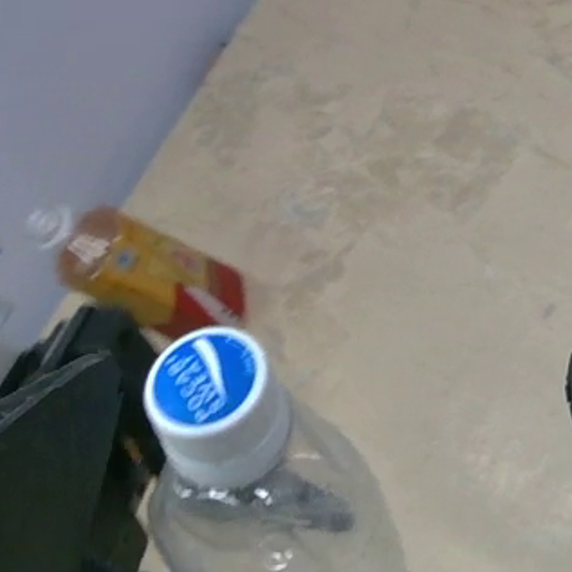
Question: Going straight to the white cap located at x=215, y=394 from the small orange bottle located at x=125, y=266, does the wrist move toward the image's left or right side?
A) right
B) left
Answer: A)

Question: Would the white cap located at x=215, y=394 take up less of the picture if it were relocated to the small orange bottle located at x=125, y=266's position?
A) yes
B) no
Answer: A)

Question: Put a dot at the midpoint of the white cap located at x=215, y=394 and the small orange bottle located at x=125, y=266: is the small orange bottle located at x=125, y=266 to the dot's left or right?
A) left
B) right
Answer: A)

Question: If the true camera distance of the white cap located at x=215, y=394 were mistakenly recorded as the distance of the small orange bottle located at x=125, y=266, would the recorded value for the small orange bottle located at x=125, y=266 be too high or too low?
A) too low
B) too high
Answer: A)

